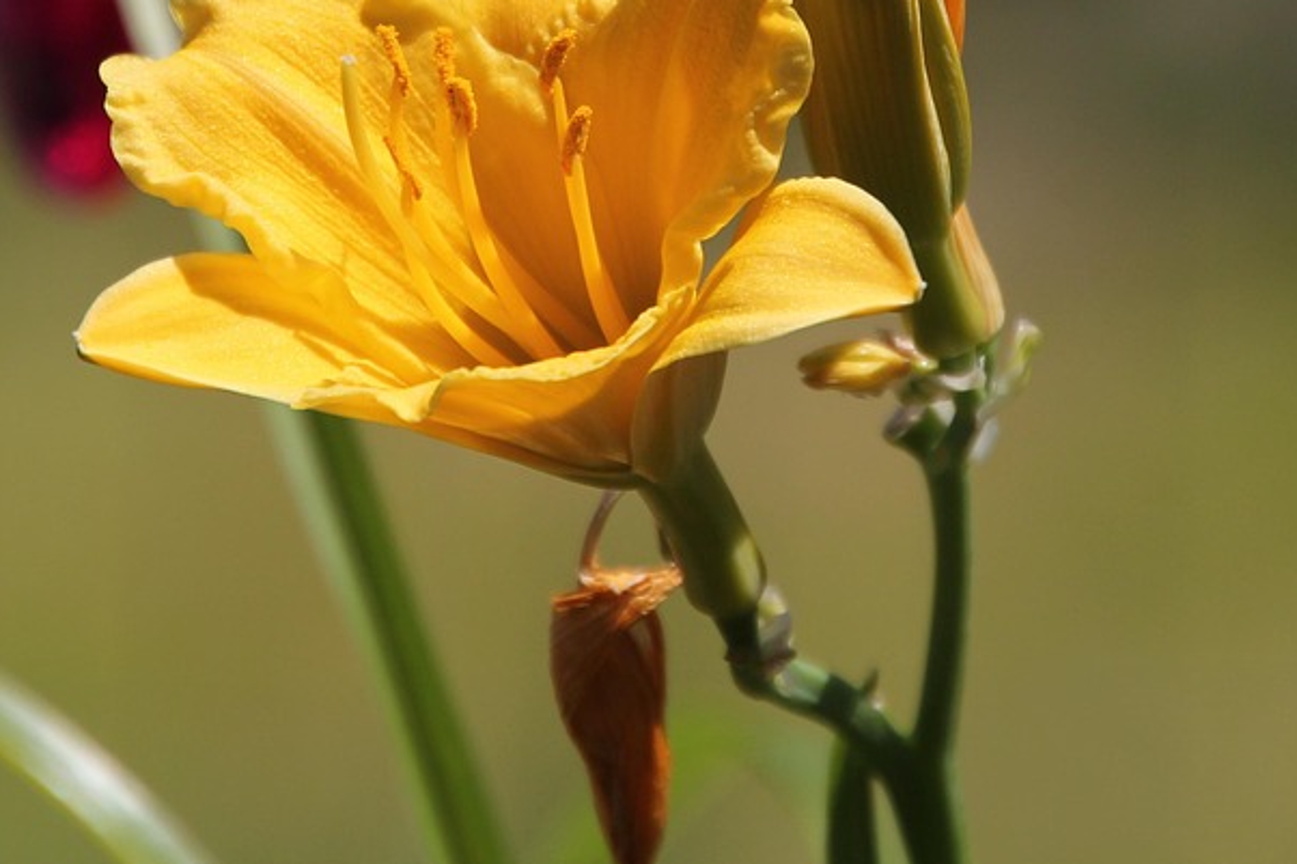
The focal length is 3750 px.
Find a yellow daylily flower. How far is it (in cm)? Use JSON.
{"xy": [490, 177], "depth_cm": 35.6}
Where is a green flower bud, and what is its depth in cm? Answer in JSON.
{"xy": [890, 85], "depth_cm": 33.1}
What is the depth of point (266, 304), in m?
0.33
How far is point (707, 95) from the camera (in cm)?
33.2
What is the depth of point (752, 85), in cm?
32.6
